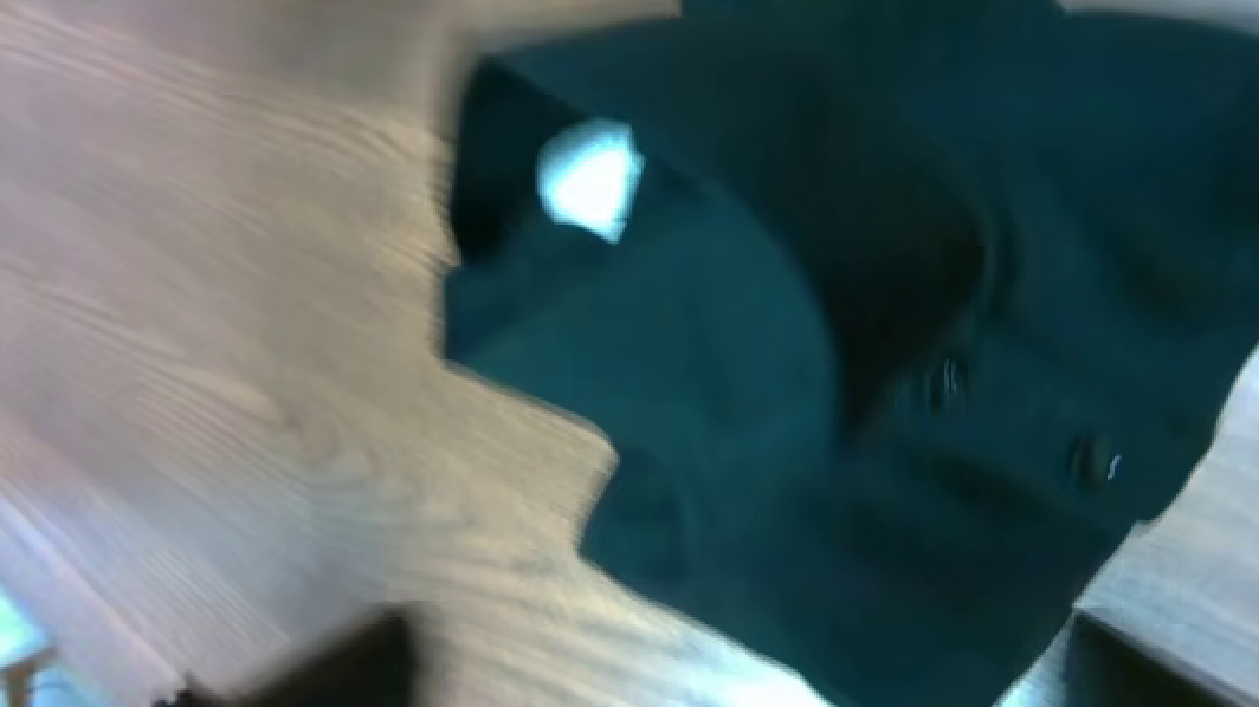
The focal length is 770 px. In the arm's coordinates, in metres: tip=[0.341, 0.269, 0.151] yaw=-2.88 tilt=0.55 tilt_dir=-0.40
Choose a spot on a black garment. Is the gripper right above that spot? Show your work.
Black garment: at (902, 336)
Where the gripper would land: (953, 439)
Error right in the picture ≈ -0.016 m
Error up in the picture ≈ 0.029 m
Picture right, in the arm's axes = (cos(yaw), sin(yaw)) = (cos(-2.88), sin(-2.88)) = (-0.966, -0.259)
Picture up, in the arm's axes = (-sin(yaw), cos(yaw)) = (0.259, -0.966)
Move = error right · picture right + error up · picture up = -0.016 · (-0.966, -0.259) + 0.029 · (0.259, -0.966) = (0.023, -0.024) m
Target = tip + move = (0.341, 0.269) + (0.023, -0.024) = (0.364, 0.245) m
Length of the move = √(0.023² + (-0.024)²) = 0.033 m
Lined up (within 0.02 m)? 0.033 ≥ 0.02, so no
